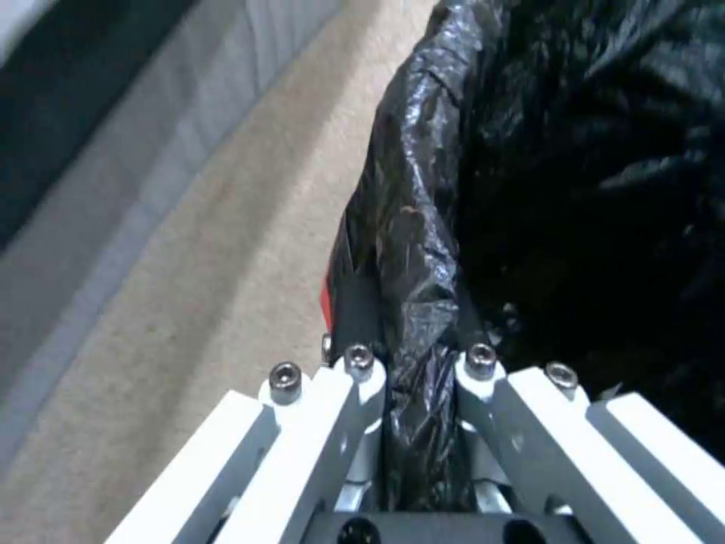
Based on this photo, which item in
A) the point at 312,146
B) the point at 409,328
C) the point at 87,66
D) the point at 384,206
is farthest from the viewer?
the point at 312,146

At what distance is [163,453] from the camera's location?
0.361 meters

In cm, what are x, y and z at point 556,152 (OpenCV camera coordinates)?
(9.7, -4.5, 18.1)

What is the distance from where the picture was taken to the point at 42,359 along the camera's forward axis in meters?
0.366

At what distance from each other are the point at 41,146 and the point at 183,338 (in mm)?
212

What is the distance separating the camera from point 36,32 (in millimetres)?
200

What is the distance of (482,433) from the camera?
0.289ft

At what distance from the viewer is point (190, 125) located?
0.438 meters

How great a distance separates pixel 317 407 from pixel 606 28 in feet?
0.577

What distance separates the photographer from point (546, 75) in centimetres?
16.5

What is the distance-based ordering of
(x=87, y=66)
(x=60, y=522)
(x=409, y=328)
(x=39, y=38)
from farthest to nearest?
(x=60, y=522), (x=87, y=66), (x=39, y=38), (x=409, y=328)

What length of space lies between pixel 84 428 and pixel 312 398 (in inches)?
16.24

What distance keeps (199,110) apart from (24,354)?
0.258m

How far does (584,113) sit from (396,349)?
0.471 feet

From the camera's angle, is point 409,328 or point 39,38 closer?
point 409,328

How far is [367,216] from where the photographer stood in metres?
0.132

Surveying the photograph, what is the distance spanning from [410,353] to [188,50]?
406 mm

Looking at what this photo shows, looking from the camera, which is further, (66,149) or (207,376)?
(207,376)

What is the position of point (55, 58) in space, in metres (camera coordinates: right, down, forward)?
(-0.179, -0.094, 0.213)

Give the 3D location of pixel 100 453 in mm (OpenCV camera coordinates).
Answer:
(-260, 136, 363)

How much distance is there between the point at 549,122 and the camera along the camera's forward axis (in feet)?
0.576

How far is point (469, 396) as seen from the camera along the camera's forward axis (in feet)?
0.289

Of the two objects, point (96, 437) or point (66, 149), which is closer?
point (66, 149)
